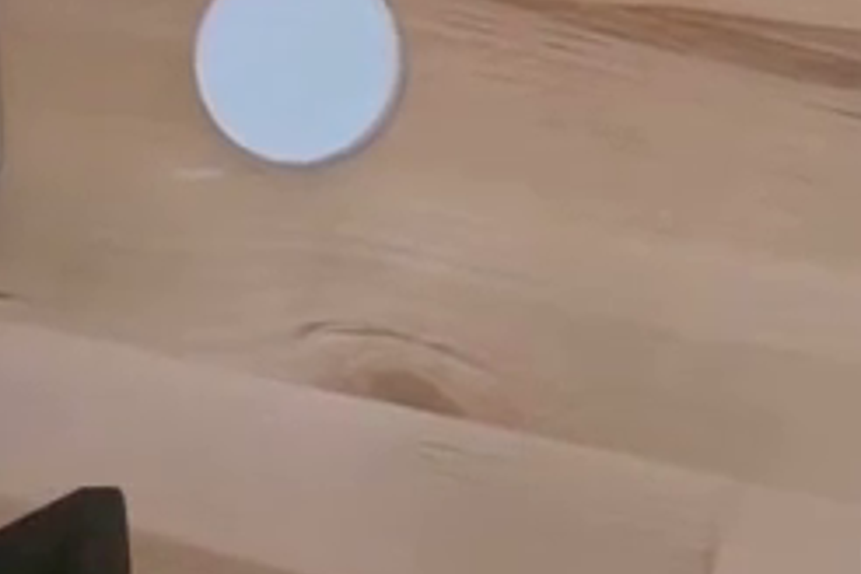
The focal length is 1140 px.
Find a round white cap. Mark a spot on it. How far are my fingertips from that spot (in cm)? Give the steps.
Where the fingertips would meet: at (516, 530), depth ≈ 10.9 cm
Round white cap: at (299, 61), depth ≈ 24.9 cm
Ahead = object depth − fingertip depth = 24.9 − 10.9 = 14.0 cm
Right of the fingertips ≈ -3.4 cm
Down from the fingertips ≈ -7.9 cm
Straight-line distance = √(ahead² + right² + down²) = √(14.0² + (-3.4)² + (-7.9)²) = 16.4 cm
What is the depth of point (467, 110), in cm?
24.6
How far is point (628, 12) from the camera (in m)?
0.24
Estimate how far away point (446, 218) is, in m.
0.25
